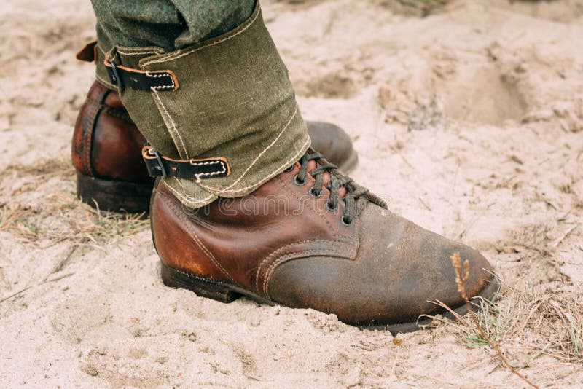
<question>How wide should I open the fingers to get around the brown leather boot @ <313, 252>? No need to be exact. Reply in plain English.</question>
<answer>Maybe 12 centimeters.</answer>
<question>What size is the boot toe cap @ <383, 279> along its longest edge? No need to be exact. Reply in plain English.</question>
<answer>Around 17 centimeters long.</answer>
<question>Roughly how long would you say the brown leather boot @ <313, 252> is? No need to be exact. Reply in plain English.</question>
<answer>It's about 28 centimeters long.</answer>
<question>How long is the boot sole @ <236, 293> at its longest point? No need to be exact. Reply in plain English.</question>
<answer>Looks like 28 centimeters.</answer>
